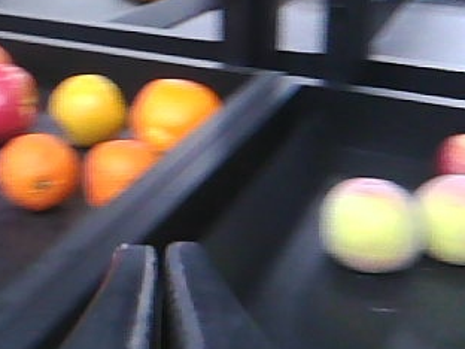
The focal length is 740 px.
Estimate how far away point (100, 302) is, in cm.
9.4
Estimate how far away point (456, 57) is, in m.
1.15
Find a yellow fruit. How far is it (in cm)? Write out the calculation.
Location: (87, 105)
Edges: (62, 128), (116, 86)
Span in pixels = sqrt((116 - 62)^2 + (128 - 86)^2) = 68 px
Actual span: about 7.8 cm
Distance from the camera = focal length * actual span / span in pixels = 740 * 7.8 / 68 = 84.9 cm
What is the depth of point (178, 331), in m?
0.09
